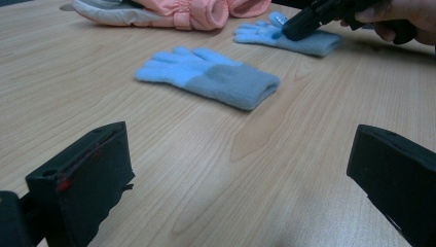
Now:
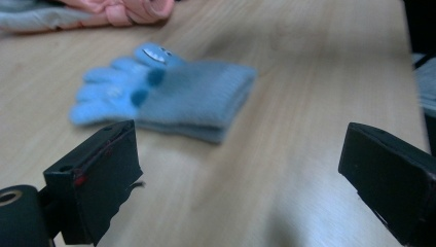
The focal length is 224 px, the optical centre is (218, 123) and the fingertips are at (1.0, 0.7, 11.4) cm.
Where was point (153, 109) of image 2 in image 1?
[198, 84]
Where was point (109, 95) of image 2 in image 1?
[167, 68]
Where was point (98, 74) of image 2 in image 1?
[161, 55]
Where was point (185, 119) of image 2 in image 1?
[219, 98]
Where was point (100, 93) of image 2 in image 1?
[160, 66]
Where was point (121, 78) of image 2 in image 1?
[180, 60]
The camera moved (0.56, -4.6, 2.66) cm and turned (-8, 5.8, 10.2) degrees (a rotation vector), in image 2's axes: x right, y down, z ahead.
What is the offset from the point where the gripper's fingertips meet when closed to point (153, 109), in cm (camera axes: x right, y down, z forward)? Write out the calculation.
Match in image 1: (198, 84)
Lens distortion: small
With the camera's turn undone = (198, 84) rotated by (8, -5.8, -10.2) degrees = (164, 56)
Disparity in y = 56 - 109 = -53 px
Pixels from centre = 56 - 123 = -67 px
Depth = (focal length * move down - pixels from centre * move ahead) / disparity = (224 * (-4.6) - (-67) * 2.66) / (-53) = (-1030.4 - (-178.22)) / (-53) = -852.18 / (-53) = 16.1 cm
Right of the camera = (x - centre x) * depth / focal length = (153 - 218) * 16.1 / 224 = -4.7 cm
Down from the camera = (y - centre y) * depth / focal length = (109 - 123) * 16.1 / 224 = -1.0 cm
From the fingertips = (right, down, depth) - fingertips = (-4.7, -1.0, 16.1) - (1.0, 0.7, 11.4) = (-5.7, -1.7, 4.7) cm
Is that point where the fingertips would close? no
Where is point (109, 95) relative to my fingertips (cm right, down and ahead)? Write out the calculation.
Match in image 1: (167, 68)
Lens distortion: small
With the camera's turn undone = (167, 68) rotated by (8, -5.8, -10.2) degrees = (127, 44)
Disparity in y = 44 - 95 = -51 px
Pixels from centre = 44 - 123 = -79 px
Depth = (focal length * move down - pixels from centre * move ahead) / disparity = (224 * (-4.6) - (-79) * 2.66) / (-51) = (-1030.4 - (-210.14)) / (-51) = -820.26 / (-51) = 16.1 cm
Right of the camera = (x - centre x) * depth / focal length = (109 - 218) * 16.1 / 224 = -7.8 cm
Down from the camera = (y - centre y) * depth / focal length = (95 - 123) * 16.1 / 224 = -2.0 cm
From the fingertips = (right, down, depth) - fingertips = (-7.8, -2.0, 16.1) - (1.0, 0.7, 11.4) = (-8.8, -2.7, 4.7) cm
Is that point where the fingertips would close? no
